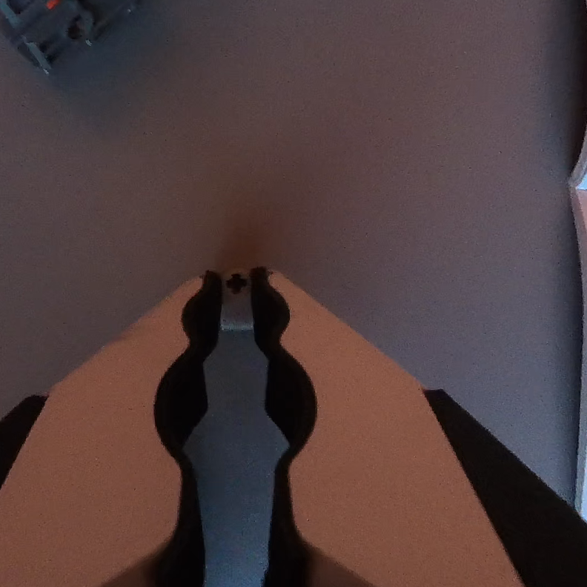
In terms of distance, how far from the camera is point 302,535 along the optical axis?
0.233ft

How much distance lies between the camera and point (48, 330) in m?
0.147

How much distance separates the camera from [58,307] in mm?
148

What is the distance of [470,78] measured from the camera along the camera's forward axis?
0.551ft

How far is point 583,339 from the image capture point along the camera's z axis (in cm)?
16.3

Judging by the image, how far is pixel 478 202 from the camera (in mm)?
166

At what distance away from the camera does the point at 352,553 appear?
2.73 inches

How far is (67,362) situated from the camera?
14.7 cm
